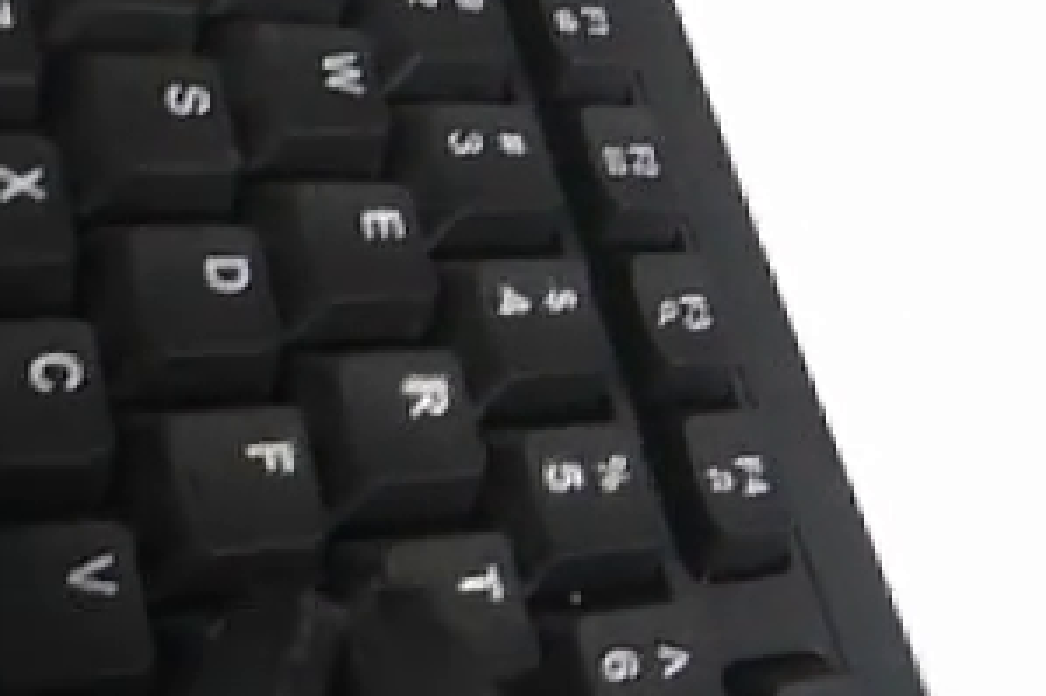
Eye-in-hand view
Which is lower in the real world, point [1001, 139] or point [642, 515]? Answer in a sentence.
It's point [1001, 139].
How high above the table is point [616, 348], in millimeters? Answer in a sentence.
Its height is 20 millimetres.
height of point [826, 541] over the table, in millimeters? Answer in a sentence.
Its height is 22 millimetres.
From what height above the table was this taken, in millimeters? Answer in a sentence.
The camera is at 153 millimetres.
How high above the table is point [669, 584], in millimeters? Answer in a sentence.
Its height is 20 millimetres.
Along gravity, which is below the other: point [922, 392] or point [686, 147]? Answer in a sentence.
It's point [922, 392].
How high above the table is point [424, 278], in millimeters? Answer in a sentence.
It's 22 millimetres up.
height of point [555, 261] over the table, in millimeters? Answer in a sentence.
It's 23 millimetres up.
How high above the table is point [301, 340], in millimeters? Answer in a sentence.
It's 20 millimetres up.
